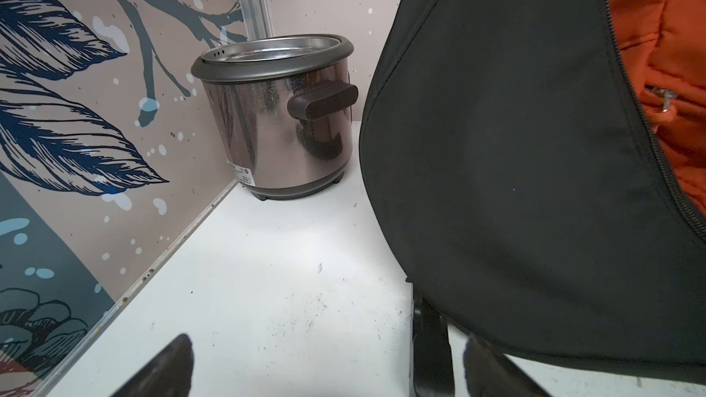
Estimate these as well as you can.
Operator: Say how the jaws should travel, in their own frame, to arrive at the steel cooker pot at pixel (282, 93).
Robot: left 0.046 m, up 0.039 m, forward 0.246 m
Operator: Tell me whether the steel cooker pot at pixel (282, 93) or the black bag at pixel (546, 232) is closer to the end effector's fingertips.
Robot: black bag
